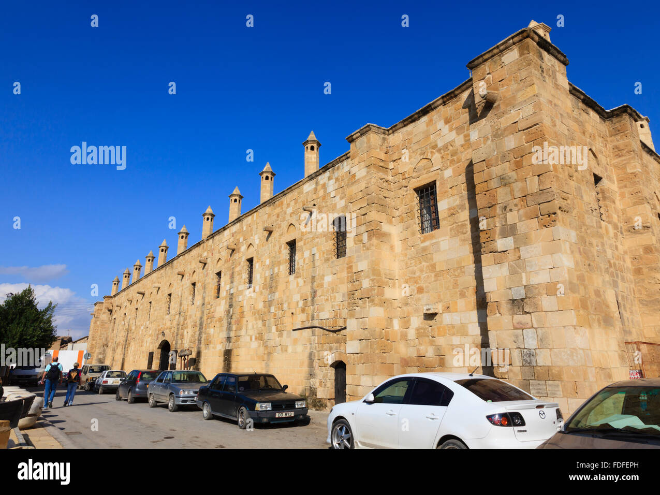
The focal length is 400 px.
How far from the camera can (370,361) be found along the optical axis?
428 inches

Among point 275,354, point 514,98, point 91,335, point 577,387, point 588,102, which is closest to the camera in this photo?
point 577,387

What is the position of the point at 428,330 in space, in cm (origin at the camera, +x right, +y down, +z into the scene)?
(264, 222, 1065)

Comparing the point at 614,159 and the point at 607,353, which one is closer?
the point at 607,353

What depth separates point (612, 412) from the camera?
3.86 metres

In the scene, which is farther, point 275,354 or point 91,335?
point 91,335

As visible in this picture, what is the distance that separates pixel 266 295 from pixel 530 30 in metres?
13.3

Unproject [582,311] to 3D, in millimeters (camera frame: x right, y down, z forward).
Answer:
(4864, 1235, 7672)

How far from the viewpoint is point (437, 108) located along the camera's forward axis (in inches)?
456

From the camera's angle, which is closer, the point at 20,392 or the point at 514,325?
the point at 514,325

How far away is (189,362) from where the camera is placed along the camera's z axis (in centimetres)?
2362

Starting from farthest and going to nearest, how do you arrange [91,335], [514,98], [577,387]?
[91,335] > [514,98] > [577,387]

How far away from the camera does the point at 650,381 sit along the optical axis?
4.01 meters

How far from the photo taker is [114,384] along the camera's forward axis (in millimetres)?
23344

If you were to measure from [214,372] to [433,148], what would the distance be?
16107 mm

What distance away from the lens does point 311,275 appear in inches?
594

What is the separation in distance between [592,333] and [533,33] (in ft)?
21.9

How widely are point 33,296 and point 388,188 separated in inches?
1198

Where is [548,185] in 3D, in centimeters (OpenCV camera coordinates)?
(443, -125, 804)

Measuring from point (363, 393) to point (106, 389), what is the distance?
767 inches

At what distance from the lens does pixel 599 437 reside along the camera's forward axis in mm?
3372

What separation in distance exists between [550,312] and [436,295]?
3309 mm
